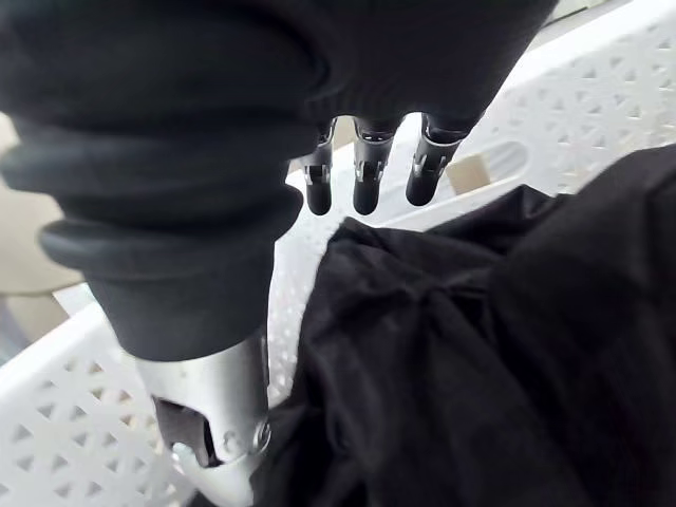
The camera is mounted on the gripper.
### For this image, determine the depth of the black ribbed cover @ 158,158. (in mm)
About 43 millimetres

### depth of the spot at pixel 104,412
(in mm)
About 133 millimetres

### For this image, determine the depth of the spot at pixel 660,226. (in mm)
About 104 millimetres

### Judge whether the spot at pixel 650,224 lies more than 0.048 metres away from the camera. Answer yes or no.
Yes

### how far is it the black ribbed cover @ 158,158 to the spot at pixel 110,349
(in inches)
About 4.9 inches

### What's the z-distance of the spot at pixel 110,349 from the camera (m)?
About 0.135 metres

